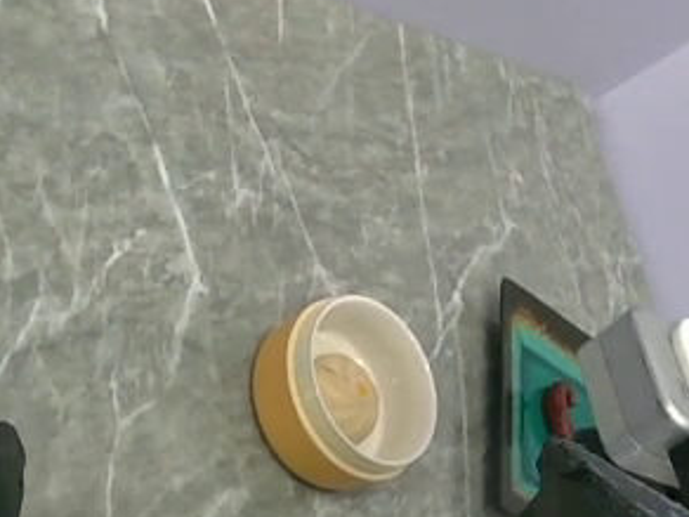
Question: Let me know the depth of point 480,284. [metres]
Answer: 0.791

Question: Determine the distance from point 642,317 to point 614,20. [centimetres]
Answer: 79.9

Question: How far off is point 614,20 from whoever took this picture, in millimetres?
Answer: 984

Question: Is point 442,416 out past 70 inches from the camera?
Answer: Nope

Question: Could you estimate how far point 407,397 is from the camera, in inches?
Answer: 23.6

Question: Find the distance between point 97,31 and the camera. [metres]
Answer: 0.596

